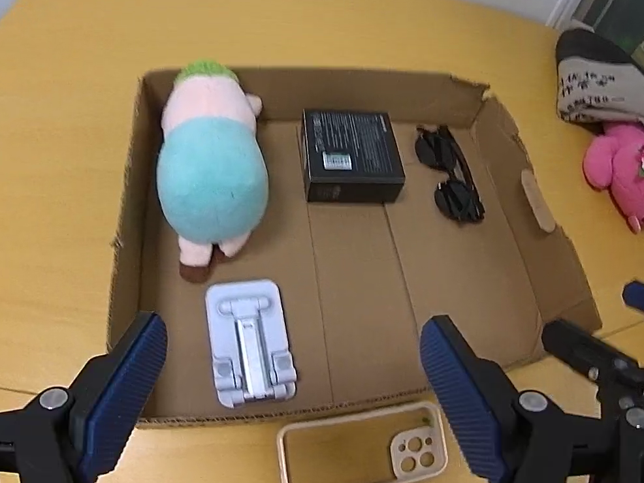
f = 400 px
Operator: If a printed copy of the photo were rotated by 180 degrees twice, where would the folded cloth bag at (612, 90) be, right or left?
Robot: Right
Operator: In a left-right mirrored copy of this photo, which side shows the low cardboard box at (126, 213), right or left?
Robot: Right
